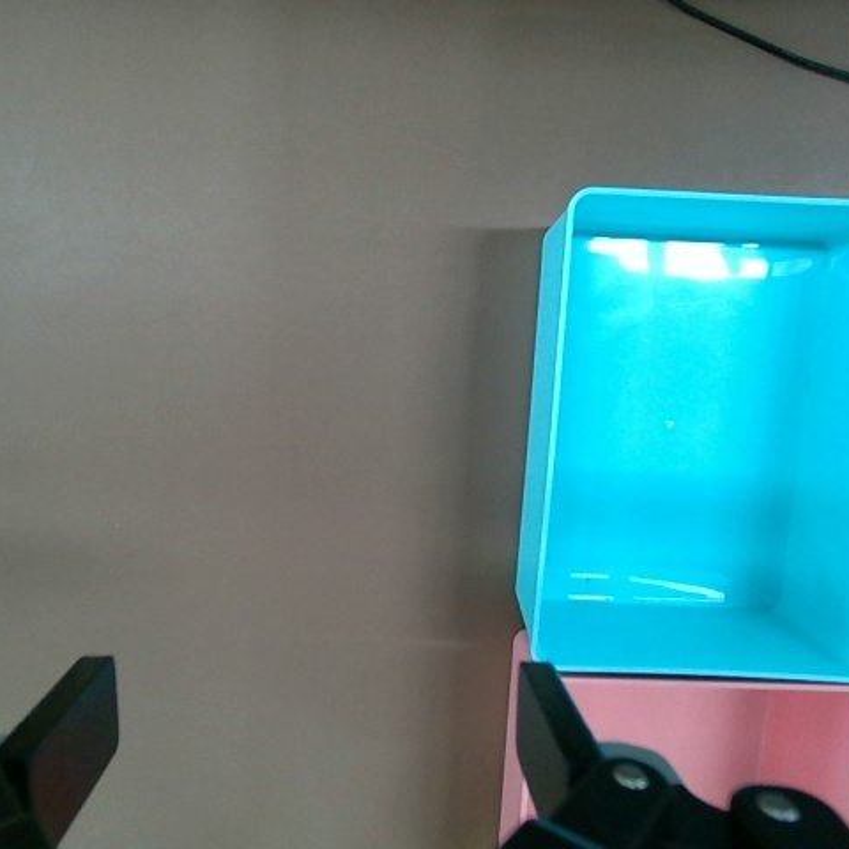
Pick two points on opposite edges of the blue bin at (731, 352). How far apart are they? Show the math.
True span ≈ 31.7 cm
Edge pixels: (709, 674), (739, 196)
Span in the image = √((739 − 709)² + (674 − 196)²) = 479 px
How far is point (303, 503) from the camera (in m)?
0.553
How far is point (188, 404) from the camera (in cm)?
54.2
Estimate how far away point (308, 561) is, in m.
0.559
